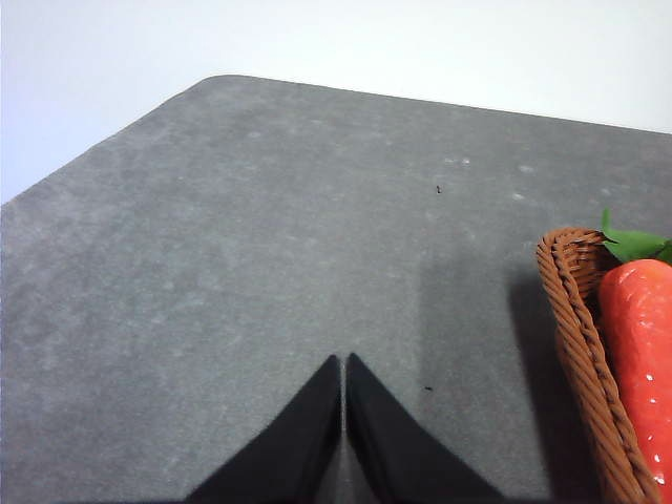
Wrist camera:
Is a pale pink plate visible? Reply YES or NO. NO.
